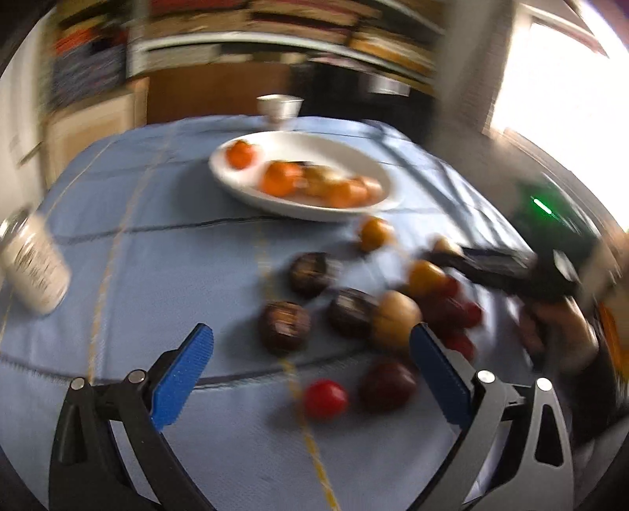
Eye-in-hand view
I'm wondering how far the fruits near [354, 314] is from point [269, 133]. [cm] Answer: It's about 34.1 cm.
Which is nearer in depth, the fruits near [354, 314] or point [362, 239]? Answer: The fruits near [354, 314] is nearer the lens.
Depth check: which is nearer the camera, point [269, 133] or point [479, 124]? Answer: That would be point [269, 133].
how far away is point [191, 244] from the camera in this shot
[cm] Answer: Close to 21.8 cm.
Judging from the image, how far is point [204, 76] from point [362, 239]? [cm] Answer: My estimate is 123.6 cm.
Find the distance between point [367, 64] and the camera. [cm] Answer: Maybe 115.2 cm.
